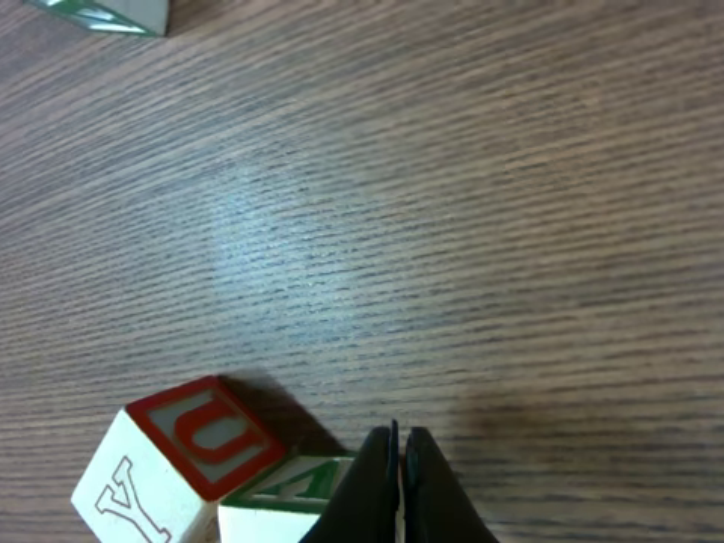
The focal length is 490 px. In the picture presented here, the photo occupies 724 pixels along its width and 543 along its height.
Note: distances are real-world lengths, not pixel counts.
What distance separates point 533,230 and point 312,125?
2.30 inches

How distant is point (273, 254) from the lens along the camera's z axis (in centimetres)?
12.7

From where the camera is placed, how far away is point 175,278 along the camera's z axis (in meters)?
0.141

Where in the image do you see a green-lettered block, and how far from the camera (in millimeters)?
(282,493), 101 millimeters

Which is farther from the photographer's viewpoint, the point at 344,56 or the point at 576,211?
the point at 344,56

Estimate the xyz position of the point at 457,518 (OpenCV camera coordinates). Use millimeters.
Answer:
(12, 30, 59)

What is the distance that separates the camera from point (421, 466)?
0.074m

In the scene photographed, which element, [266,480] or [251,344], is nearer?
[266,480]

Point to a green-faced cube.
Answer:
(95,12)

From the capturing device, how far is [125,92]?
0.480ft

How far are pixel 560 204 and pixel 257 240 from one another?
0.075 m

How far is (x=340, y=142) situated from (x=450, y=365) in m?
0.058

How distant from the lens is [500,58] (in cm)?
10.1

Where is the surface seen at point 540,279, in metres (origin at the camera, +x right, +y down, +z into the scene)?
(0.037, 0.002, 0.099)

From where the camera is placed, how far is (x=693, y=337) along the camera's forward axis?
0.288 feet

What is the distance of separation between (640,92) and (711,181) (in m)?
0.022

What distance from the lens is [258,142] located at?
127 millimetres

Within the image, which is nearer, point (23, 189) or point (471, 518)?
point (471, 518)

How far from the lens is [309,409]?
0.124 metres
